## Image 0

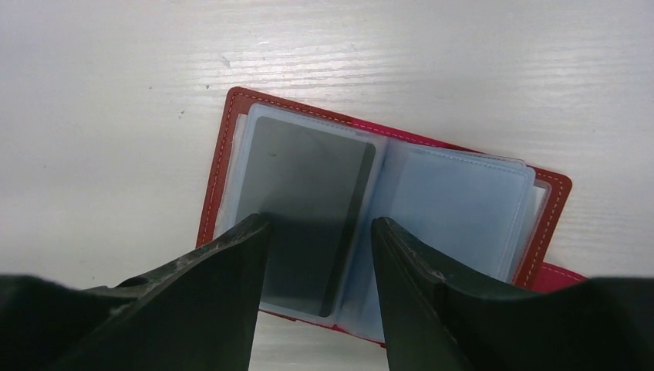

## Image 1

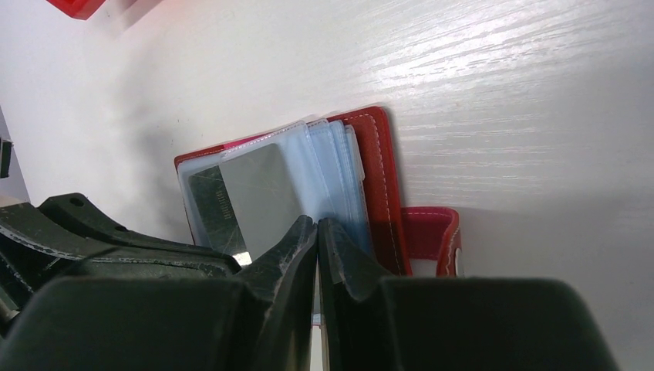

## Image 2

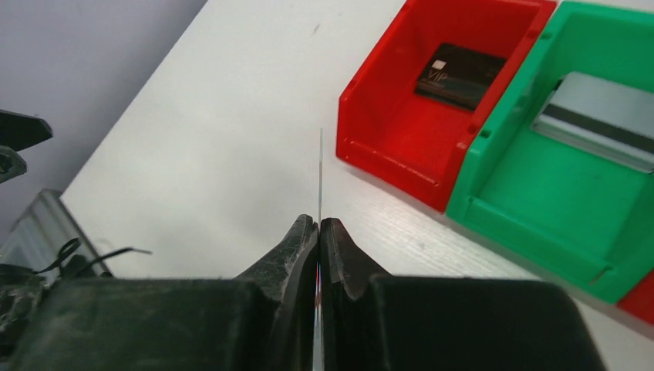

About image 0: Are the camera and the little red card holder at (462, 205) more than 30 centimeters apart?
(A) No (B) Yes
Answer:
(A)
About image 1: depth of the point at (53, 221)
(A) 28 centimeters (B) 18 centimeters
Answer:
(B)
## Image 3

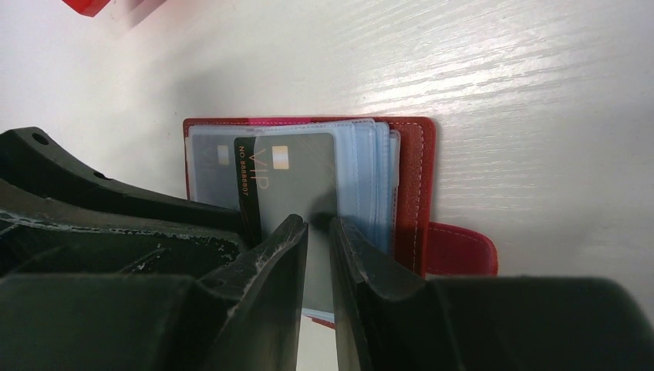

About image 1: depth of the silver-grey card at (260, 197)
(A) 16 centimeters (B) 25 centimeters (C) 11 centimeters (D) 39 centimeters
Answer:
(A)
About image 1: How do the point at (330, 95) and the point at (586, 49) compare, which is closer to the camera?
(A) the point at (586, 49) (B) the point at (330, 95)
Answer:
(A)
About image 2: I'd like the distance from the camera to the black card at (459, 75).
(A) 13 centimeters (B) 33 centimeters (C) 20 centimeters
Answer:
(B)
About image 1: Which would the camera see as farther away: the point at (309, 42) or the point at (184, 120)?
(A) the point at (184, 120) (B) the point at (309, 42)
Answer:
(A)
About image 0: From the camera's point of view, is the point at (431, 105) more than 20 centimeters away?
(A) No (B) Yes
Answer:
(A)
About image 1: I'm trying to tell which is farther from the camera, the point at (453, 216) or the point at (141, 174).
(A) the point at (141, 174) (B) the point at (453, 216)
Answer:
(A)
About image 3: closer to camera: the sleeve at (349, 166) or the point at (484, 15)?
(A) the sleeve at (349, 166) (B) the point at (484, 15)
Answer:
(B)
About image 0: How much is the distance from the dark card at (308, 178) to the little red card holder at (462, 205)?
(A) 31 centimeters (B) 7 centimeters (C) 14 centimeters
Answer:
(B)
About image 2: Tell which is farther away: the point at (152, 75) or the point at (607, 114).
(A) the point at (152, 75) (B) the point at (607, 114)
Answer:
(A)
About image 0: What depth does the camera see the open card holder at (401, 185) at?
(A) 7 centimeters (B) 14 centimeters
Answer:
(B)
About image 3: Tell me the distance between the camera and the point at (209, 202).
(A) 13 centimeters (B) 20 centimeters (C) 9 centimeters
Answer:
(B)
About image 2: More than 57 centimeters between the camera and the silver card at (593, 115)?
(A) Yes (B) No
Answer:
(B)
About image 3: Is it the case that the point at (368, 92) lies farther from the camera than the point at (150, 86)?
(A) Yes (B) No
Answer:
(B)
